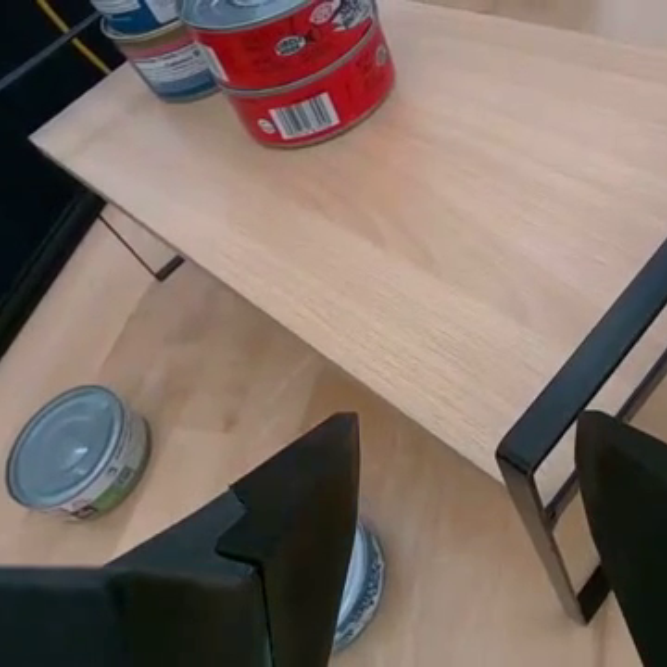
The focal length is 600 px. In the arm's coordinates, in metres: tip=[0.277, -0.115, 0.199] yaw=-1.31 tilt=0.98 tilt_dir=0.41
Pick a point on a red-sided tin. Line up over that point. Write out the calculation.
Red-sided tin: at (293, 60)
Where the gripper would land: (530, 639)
Gap right in the picture ≈ -0.066 m
Gap up in the picture ≈ 0.197 m
Picture right, in the arm's axes = (cos(yaw), sin(yaw)) = (cos(-1.31), sin(-1.31)) = (0.258, -0.966)
Picture up, in the arm's axes = (-sin(yaw), cos(yaw)) = (0.966, 0.258)
Move = gap right * picture right + gap up * picture up = -0.066 * (0.258, -0.966) + 0.197 * (0.966, 0.258) = (0.173, 0.115) m
Goal = tip + move = (0.277, -0.115) + (0.173, 0.115) = (0.450, 0.000) m
Distance to move = sqrt(0.173^2 + 0.115^2) = 0.208 m
Lined up already (within 0.02 m)? 0.208 >= 0.02, so no
